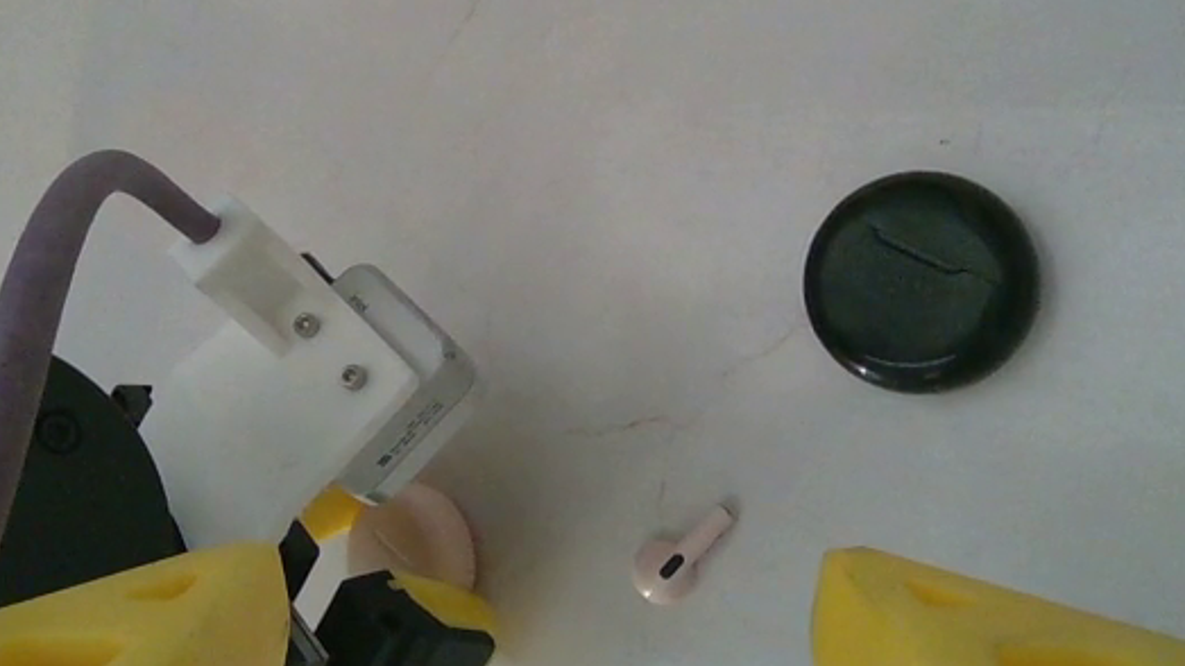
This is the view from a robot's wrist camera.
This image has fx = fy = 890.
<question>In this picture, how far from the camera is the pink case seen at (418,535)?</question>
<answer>Roughly 27.7 centimetres</answer>
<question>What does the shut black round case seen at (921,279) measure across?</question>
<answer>Roughly 4.9 centimetres</answer>
